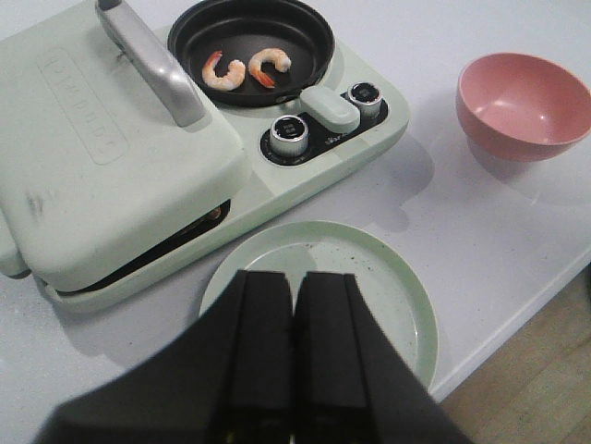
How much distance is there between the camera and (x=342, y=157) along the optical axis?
0.40m

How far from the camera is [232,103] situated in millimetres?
425

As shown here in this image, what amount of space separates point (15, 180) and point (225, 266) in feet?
0.54

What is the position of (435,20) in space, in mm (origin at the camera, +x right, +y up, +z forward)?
(190, 246, 623)

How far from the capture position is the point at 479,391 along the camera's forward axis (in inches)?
43.07

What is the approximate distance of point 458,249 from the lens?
0.42 m

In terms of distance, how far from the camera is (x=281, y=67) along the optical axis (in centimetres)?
46.1

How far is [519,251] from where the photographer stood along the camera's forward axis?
0.42 m

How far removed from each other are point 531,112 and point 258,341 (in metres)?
0.51

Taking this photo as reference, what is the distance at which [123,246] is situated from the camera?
0.30 metres

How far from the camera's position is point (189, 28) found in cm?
48.0

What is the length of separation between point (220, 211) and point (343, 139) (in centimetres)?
13.3

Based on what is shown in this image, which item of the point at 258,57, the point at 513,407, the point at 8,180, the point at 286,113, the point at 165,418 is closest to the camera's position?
the point at 165,418

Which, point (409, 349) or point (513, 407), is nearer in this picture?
point (409, 349)

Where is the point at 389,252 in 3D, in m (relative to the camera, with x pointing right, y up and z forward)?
(0.080, -0.044, 0.393)

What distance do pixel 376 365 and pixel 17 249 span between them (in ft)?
0.98

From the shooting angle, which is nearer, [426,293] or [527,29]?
[426,293]

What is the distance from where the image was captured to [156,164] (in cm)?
31.6

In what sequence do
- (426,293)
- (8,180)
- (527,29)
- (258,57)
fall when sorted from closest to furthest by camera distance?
(8,180), (426,293), (258,57), (527,29)

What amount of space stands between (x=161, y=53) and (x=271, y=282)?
0.26 m

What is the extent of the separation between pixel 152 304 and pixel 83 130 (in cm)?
14.8

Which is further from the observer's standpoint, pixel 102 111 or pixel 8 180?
pixel 102 111

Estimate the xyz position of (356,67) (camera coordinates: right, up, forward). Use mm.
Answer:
(63, 139, 472)
